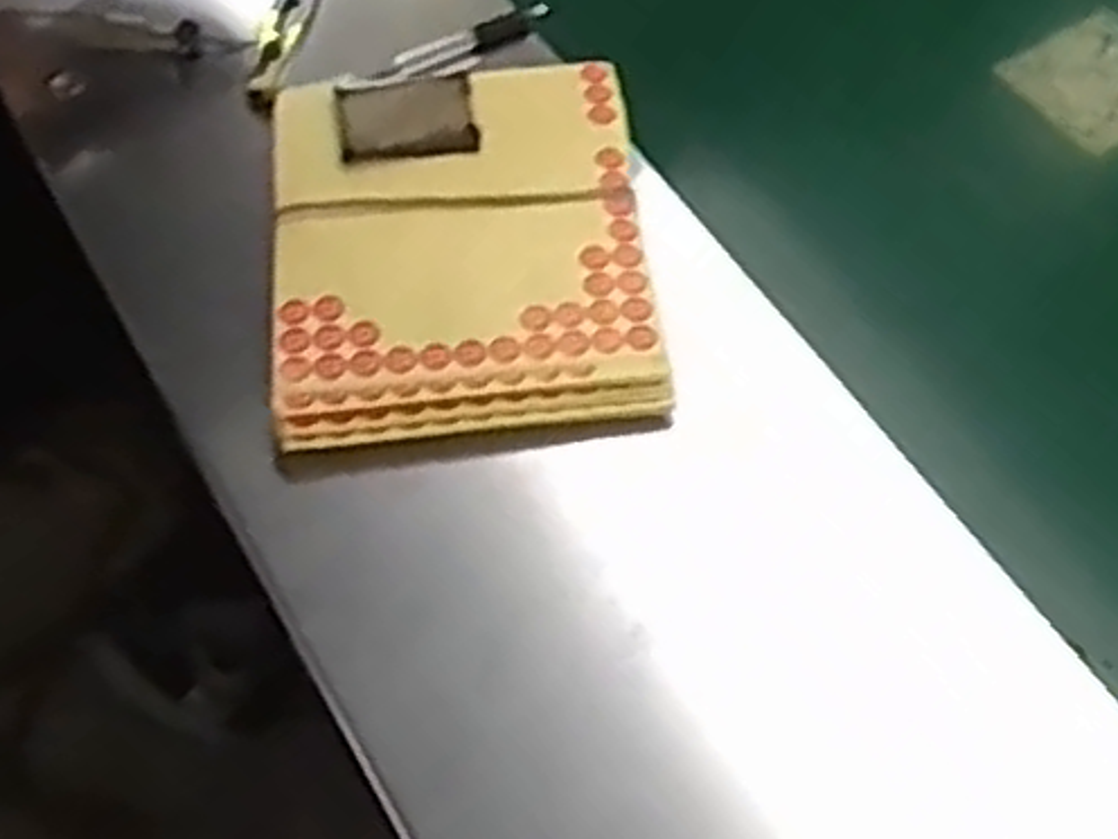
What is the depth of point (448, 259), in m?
0.591
